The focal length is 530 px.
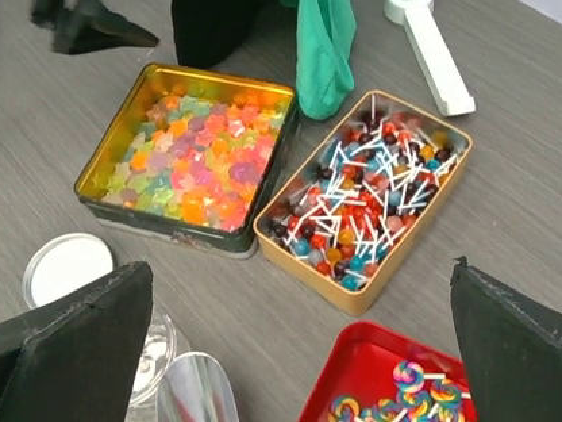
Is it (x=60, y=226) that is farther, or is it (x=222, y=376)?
(x=60, y=226)

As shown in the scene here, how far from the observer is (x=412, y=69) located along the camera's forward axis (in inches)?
23.13

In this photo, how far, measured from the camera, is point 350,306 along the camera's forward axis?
0.437 m

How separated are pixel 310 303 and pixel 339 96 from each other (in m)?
0.209

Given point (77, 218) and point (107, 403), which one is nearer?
point (107, 403)

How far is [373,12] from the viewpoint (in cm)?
64.0

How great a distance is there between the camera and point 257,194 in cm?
46.9

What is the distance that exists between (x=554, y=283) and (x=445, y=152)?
0.158m

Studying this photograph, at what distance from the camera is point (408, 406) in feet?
1.309

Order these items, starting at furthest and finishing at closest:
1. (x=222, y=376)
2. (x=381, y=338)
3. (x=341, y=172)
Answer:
1. (x=341, y=172)
2. (x=381, y=338)
3. (x=222, y=376)

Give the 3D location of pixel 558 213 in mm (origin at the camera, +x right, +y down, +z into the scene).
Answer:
(259, 2, 478)

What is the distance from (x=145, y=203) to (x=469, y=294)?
1.420ft

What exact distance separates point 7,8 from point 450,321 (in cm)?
68.5

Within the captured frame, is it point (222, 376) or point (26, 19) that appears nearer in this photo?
point (222, 376)

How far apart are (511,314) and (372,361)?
338 millimetres

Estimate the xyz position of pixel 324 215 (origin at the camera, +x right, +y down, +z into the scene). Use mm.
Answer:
(41, 4, 487)

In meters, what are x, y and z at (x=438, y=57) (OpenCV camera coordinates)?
(0.171, -0.166, 0.566)

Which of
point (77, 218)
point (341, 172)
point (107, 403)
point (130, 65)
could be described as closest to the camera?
point (107, 403)

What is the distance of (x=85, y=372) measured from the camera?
4.26 inches

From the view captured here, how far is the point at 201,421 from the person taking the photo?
377 mm

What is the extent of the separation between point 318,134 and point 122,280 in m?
0.443

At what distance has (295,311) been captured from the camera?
46.1cm

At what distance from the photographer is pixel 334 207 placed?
0.488m
